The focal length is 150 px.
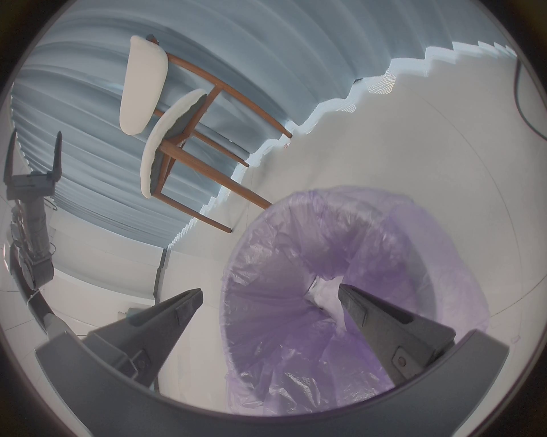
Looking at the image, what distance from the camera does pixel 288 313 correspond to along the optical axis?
21.8 centimetres

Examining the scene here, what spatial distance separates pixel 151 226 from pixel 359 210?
220.7 cm

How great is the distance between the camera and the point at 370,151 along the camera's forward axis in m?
0.342

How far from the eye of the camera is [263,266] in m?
0.199

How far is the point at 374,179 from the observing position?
31.6cm

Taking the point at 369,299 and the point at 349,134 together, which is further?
the point at 349,134

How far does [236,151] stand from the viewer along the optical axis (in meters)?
0.804

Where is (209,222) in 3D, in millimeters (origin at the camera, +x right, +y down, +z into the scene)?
(-293, 19, 659)

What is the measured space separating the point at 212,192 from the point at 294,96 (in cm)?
79.6

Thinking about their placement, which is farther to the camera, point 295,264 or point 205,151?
point 205,151

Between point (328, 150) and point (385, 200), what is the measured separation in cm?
26.9

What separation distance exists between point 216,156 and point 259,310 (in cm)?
89.1

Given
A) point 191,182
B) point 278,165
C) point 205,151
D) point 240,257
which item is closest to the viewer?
point 240,257

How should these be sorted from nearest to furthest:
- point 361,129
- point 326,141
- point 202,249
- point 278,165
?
point 361,129 < point 326,141 < point 278,165 < point 202,249

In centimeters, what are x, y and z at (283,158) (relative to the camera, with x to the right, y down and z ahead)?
(4.9, -27.4, 64.7)

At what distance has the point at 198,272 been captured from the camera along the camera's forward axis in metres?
0.956

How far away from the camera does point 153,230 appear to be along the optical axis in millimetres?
1705

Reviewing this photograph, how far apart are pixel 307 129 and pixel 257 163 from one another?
0.344 m

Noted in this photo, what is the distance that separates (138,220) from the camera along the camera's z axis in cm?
141.0

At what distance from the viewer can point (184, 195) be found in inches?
41.74

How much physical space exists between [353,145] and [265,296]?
1.529ft

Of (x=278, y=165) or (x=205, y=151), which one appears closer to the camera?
(x=278, y=165)

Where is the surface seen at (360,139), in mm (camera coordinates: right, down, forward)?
(269, -243, 377)
